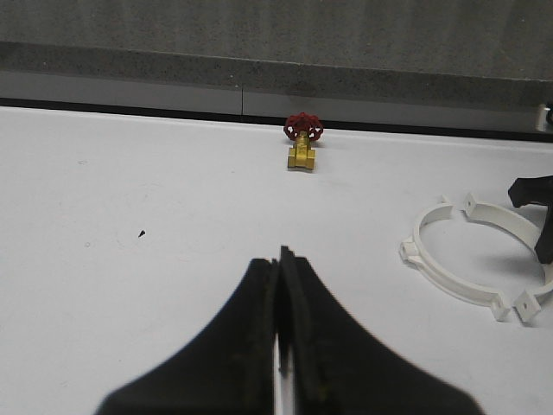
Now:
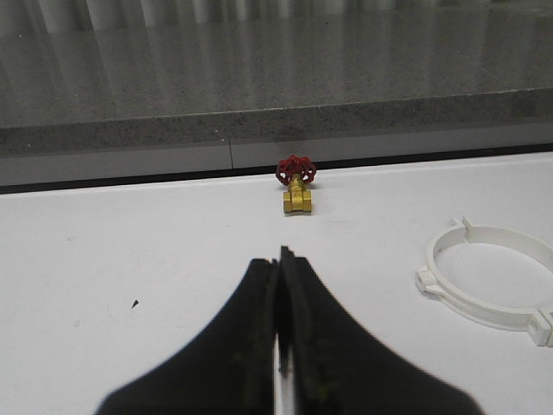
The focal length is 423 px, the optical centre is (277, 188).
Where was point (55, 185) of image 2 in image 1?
[66, 106]
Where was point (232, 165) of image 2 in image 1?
[241, 111]
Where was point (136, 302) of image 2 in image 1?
[142, 232]
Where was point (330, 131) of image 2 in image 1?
[342, 93]
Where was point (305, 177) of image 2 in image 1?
[311, 135]
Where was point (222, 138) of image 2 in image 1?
[236, 84]
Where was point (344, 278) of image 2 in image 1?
[335, 238]
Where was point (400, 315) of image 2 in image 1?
[381, 277]
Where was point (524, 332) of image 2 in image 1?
[487, 307]
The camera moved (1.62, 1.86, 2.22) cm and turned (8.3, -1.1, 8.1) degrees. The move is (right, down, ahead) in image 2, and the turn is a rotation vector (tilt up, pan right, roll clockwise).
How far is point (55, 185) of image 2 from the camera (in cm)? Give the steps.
In image 1: (66, 106)
Lens distortion: small
With the camera's turn undone = (66, 106) rotated by (-8.3, 1.1, -8.1) degrees = (74, 198)
Disparity in x = 74 - 55 = 19 px
Pixels from centre = 74 - 277 = -203 px
Depth = (focal length * move right - pixels from centre * move ahead) / disparity = (423 * 1.62 - (-203) * 2.22) / 19 = (685.26 - (-450.66)) / 19 = 1135.92 / 19 = 59.8 cm
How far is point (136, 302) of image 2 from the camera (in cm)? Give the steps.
In image 1: (142, 232)
Lens distortion: small
With the camera's turn undone = (142, 232) rotated by (-8.3, 1.1, -8.1) degrees = (159, 313)
Disparity in x = 159 - 136 = 23 px
Pixels from centre = 159 - 277 = -118 px
Depth = (focal length * move right - pixels from centre * move ahead) / disparity = (423 * 1.62 - (-118) * 2.22) / 23 = (685.26 - (-261.96)) / 23 = 947.22 / 23 = 41.2 cm
